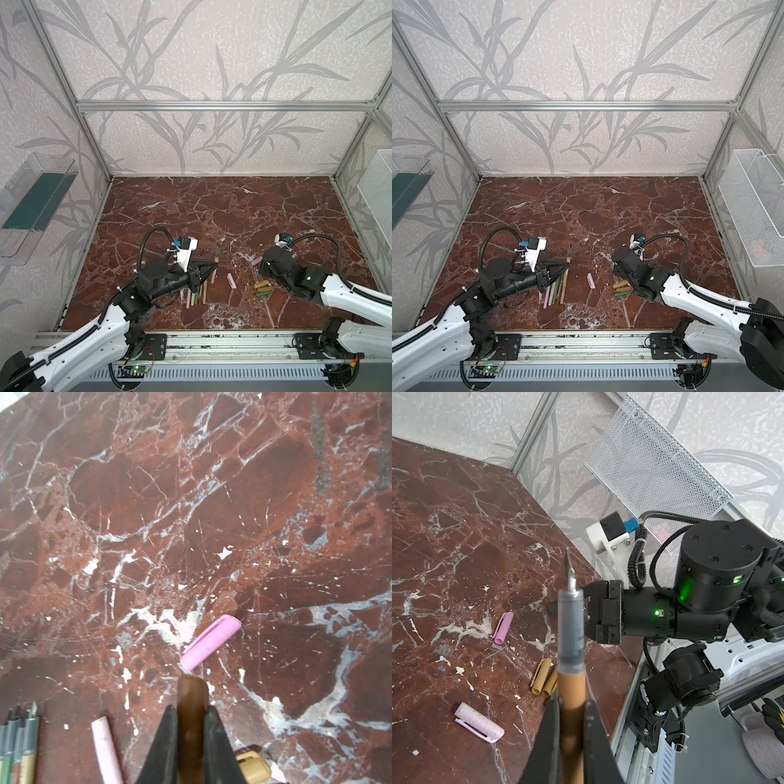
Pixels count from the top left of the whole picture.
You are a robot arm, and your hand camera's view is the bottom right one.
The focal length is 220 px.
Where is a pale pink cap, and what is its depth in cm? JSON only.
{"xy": [479, 723], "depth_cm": 24.2}
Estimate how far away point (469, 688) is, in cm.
26.8
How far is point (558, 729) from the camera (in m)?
0.08
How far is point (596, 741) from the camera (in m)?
0.07
